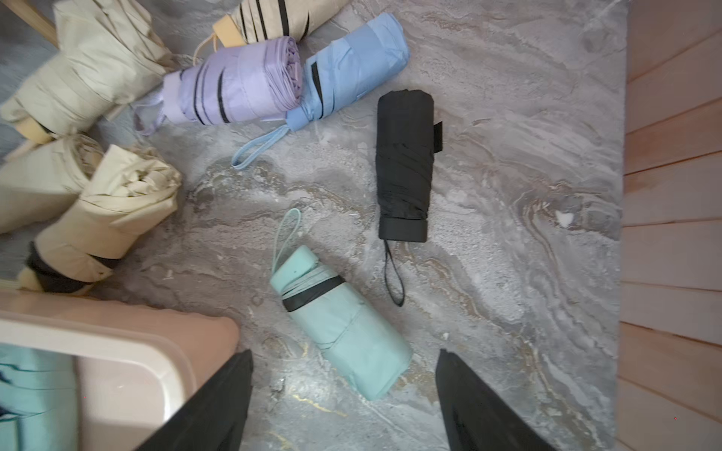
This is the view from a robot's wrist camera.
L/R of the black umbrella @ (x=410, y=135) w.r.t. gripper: right
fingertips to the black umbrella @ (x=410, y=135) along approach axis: 8.7 in
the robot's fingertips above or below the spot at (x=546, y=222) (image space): below
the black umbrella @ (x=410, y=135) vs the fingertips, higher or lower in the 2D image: higher
